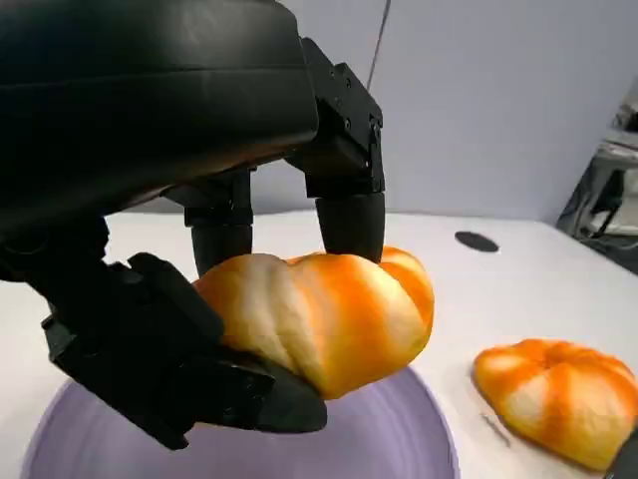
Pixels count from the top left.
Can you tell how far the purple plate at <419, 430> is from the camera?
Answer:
Maybe 207 mm.
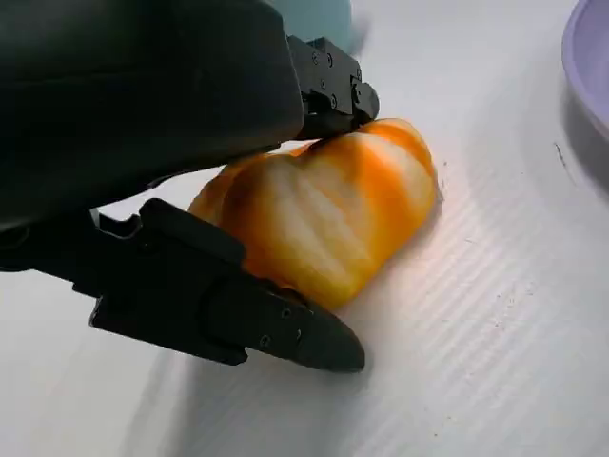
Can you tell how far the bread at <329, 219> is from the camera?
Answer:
Maybe 126 mm.
